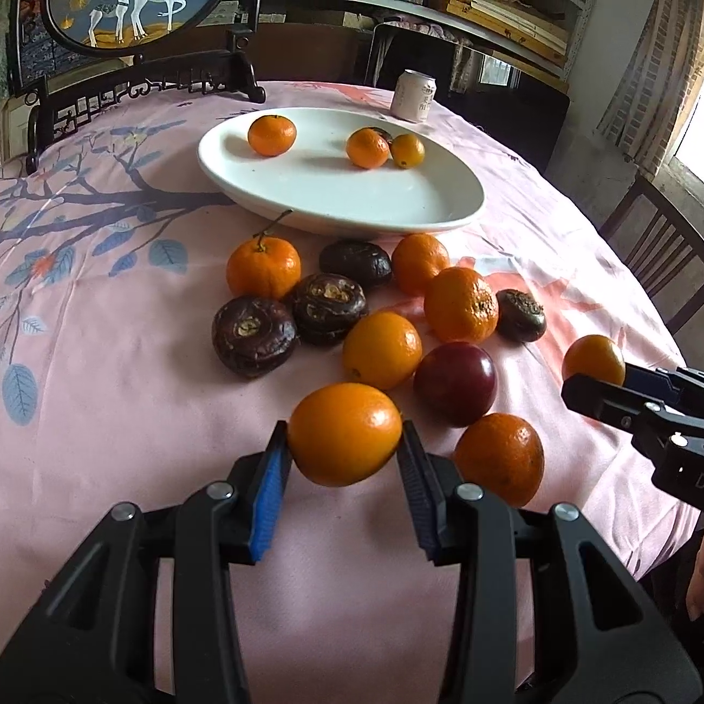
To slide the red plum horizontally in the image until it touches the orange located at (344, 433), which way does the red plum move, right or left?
Left
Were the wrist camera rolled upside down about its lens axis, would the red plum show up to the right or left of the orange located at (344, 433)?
Left
